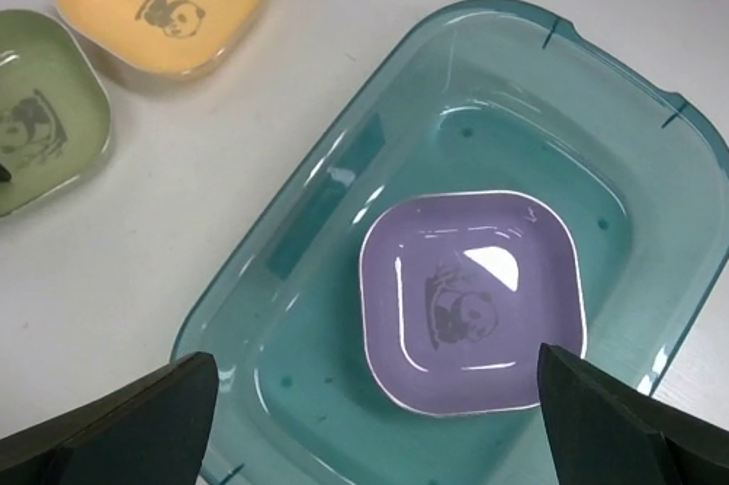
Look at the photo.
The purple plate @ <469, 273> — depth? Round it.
About 40cm.

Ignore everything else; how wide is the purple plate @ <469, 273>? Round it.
Around 14cm, I'd say.

